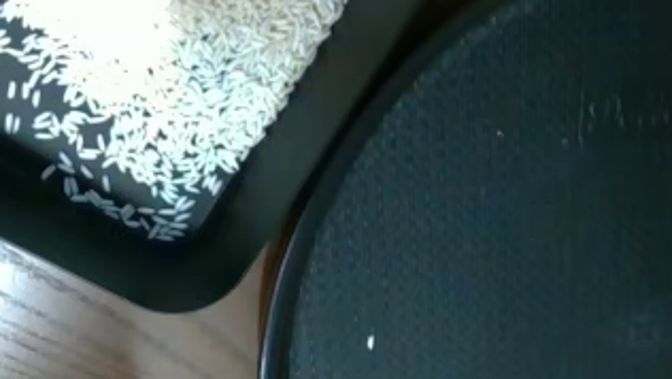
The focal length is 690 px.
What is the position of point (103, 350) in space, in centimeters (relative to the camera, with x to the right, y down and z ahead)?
(-9.2, 6.3, 26.3)

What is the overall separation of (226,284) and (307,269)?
50mm

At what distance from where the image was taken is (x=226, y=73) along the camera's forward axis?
24.2 cm

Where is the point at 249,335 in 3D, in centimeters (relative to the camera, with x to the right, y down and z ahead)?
(-3.6, 5.9, 28.1)

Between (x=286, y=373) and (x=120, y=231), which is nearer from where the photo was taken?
(x=120, y=231)

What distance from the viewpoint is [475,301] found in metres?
0.299

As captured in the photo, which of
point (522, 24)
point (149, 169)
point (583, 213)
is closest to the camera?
point (149, 169)

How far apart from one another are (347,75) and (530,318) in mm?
140

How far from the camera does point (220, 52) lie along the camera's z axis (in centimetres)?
24.0

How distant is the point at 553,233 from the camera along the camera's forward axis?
0.987 feet

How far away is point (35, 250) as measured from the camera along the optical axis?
20.7cm

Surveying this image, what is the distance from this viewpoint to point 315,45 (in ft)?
0.815

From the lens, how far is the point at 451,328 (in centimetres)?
30.0

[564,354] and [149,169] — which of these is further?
[564,354]

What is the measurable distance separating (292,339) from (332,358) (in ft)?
0.067

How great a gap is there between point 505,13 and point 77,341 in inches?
8.04

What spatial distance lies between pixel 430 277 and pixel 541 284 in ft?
0.168

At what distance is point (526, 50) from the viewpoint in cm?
27.2

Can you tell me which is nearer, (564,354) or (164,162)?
(164,162)

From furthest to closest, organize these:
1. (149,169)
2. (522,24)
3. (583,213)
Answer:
(583,213) → (522,24) → (149,169)

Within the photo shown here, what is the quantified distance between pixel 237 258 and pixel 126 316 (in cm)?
5.9

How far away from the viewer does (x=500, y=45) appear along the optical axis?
0.880 ft

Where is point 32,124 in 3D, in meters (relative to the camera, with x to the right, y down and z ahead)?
(-0.106, -0.023, 0.229)
